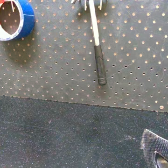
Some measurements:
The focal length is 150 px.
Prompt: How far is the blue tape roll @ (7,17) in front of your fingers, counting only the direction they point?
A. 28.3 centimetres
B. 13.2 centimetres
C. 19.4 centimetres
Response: A. 28.3 centimetres

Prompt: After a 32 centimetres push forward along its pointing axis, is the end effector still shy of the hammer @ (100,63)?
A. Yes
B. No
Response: B. No

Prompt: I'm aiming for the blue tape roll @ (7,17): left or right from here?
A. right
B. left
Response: B. left

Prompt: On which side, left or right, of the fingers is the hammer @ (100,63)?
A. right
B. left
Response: A. right

